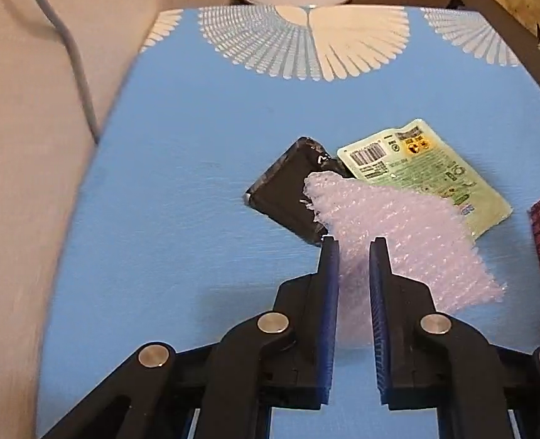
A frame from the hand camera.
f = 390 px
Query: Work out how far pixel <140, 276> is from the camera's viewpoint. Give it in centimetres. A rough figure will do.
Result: 25
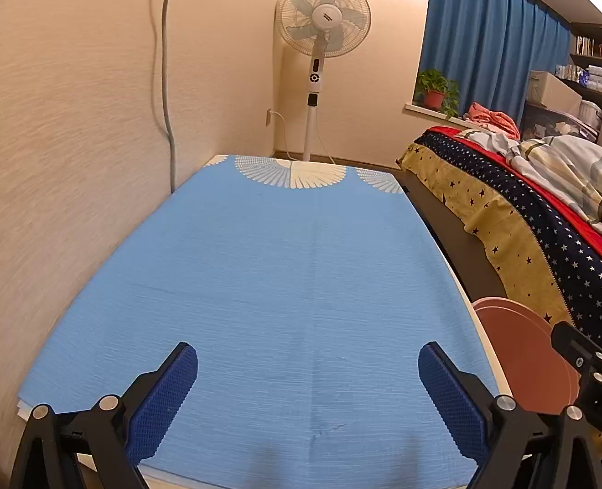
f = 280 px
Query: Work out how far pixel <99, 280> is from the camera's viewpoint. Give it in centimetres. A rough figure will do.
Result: 27
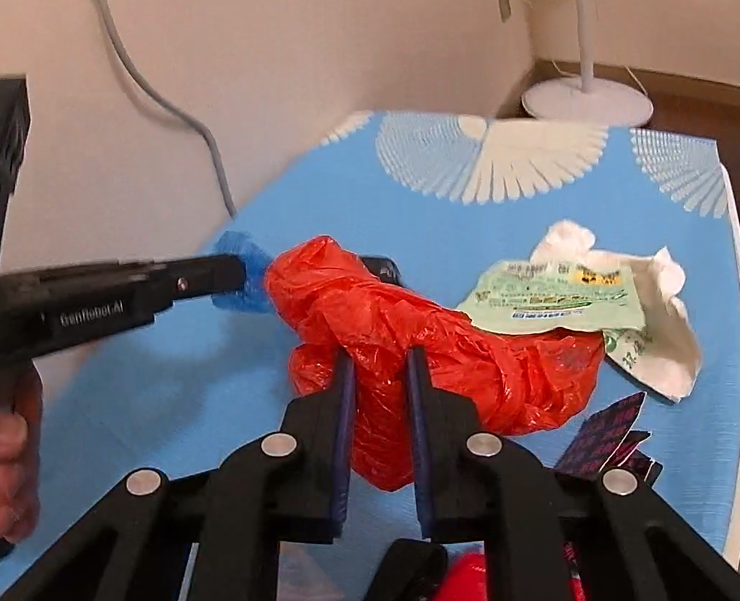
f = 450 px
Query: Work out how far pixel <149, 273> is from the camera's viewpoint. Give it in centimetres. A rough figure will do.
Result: 16
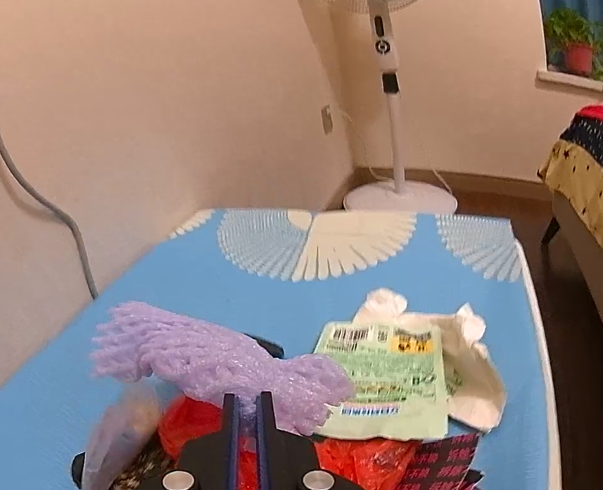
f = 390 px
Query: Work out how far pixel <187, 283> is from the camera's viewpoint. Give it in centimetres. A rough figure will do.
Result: 42
